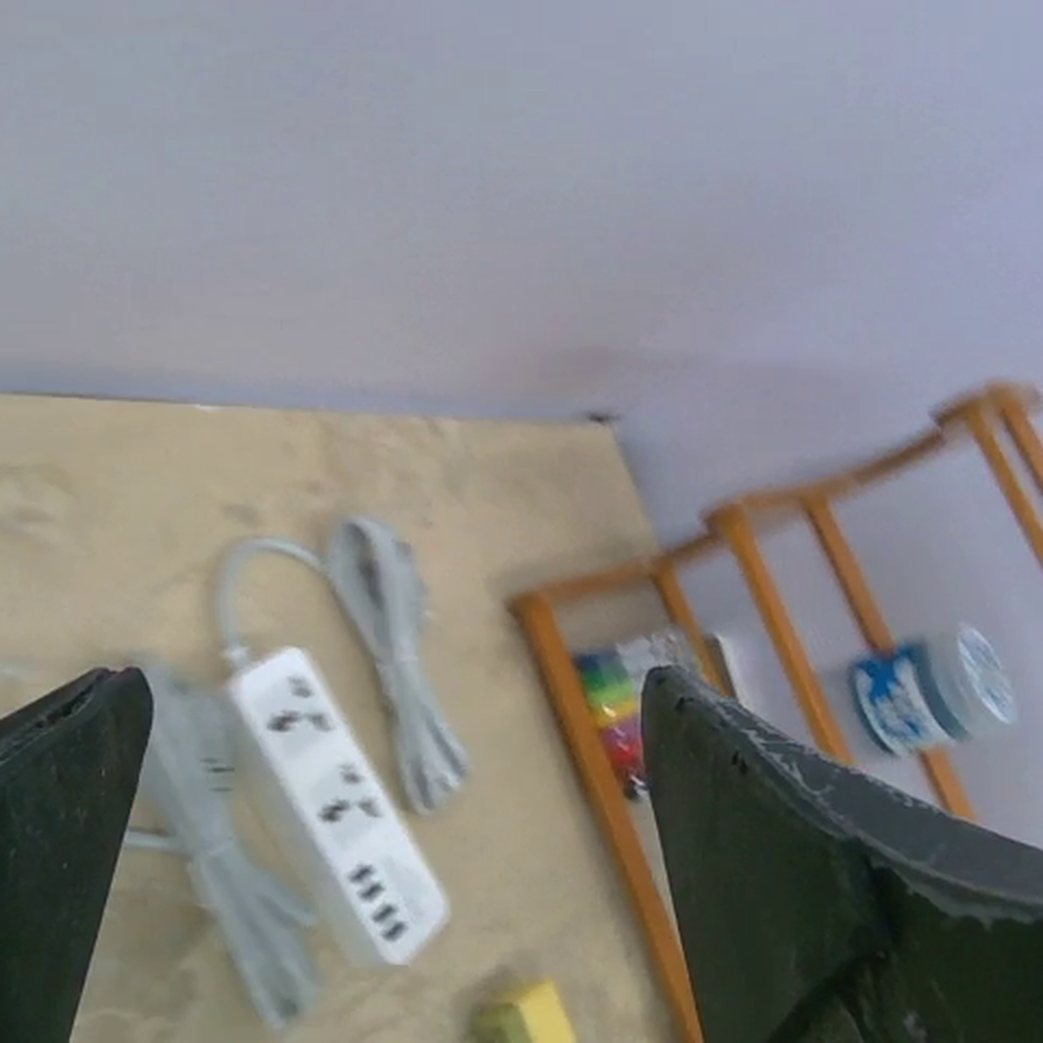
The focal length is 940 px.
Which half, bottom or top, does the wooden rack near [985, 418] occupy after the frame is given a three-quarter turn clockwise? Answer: top
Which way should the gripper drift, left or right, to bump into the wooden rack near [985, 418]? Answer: right
